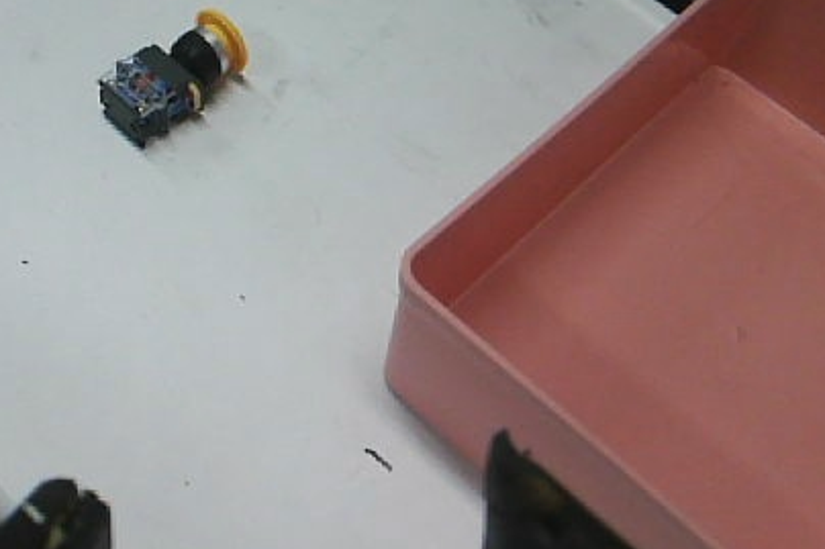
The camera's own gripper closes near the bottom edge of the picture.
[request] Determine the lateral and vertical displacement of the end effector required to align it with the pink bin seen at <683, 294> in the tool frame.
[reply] Right: 20.0 centimetres, down: 11.8 centimetres
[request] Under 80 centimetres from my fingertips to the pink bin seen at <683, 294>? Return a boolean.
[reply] True
